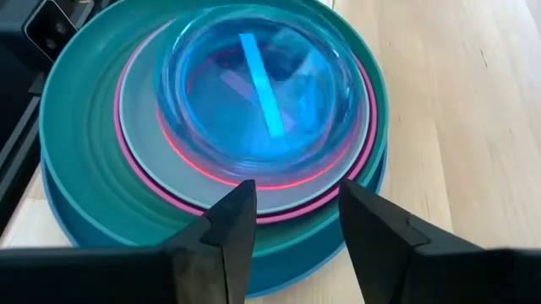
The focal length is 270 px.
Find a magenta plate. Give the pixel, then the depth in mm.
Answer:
(139,165), 174 mm

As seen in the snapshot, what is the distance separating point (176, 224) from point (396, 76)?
24.4 centimetres

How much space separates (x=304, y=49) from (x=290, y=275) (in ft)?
0.563

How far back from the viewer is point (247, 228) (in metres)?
0.084

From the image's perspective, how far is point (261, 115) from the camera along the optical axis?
0.202 meters

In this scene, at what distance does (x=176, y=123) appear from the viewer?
18.1 cm

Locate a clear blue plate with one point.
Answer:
(253, 84)

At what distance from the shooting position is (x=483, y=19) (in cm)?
32.0

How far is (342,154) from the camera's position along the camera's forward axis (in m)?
0.183

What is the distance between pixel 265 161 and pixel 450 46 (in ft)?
0.857

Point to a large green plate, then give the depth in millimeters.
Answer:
(84, 110), 200 millimeters

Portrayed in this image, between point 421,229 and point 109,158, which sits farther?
point 109,158

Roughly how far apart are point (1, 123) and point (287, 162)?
0.239 meters

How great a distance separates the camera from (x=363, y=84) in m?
0.213

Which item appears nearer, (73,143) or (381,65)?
(73,143)

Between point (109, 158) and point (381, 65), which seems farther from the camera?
point (381, 65)

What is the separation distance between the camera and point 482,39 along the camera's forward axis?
30.4cm

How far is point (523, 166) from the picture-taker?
0.236 m

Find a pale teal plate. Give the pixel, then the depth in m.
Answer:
(144, 110), 0.191 m

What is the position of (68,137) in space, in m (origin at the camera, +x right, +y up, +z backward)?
(-0.139, 0.011, -0.186)

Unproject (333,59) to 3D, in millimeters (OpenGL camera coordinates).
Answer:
(50, 76, -221)
